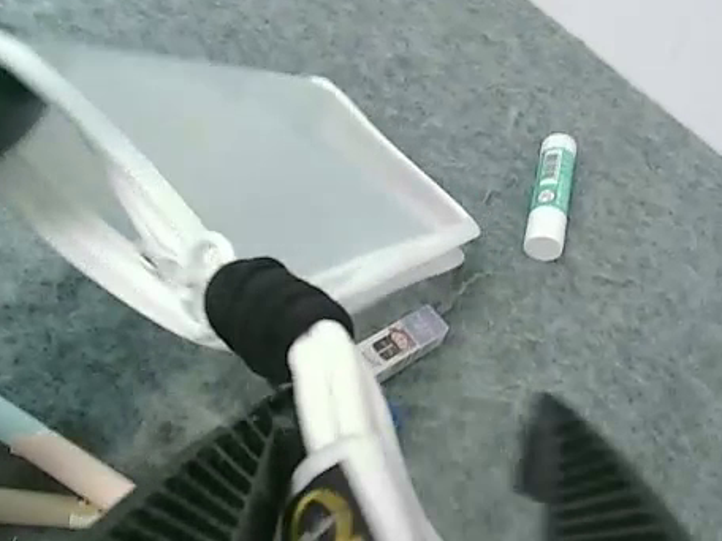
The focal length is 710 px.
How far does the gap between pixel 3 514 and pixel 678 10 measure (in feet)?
1.681

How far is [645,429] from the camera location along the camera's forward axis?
14.74 inches

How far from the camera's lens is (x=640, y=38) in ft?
1.769

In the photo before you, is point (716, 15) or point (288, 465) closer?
point (288, 465)

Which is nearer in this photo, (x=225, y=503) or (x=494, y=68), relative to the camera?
(x=225, y=503)

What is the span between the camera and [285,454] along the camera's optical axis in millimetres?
114

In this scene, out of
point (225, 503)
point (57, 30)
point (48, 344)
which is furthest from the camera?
point (57, 30)

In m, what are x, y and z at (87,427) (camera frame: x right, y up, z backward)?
(-0.109, -0.063, -0.289)

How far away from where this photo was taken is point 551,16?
1.844 feet

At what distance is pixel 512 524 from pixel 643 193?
10.01 inches

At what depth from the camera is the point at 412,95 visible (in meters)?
0.464

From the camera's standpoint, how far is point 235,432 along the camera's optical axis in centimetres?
11.0

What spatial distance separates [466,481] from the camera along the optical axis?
32.9 centimetres

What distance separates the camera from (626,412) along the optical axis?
377 mm

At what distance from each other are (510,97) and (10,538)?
0.390 meters

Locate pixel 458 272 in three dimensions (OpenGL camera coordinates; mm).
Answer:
(55, -1, -400)

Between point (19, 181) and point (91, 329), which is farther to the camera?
point (91, 329)

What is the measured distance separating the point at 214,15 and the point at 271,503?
0.409 meters

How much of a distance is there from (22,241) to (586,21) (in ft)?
1.447

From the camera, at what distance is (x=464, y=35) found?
0.511 metres

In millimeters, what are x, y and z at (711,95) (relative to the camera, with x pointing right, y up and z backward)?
(263, 131, -531)

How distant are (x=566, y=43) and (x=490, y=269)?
0.762 ft

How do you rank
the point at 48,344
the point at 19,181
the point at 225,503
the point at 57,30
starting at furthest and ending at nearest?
the point at 57,30, the point at 48,344, the point at 19,181, the point at 225,503
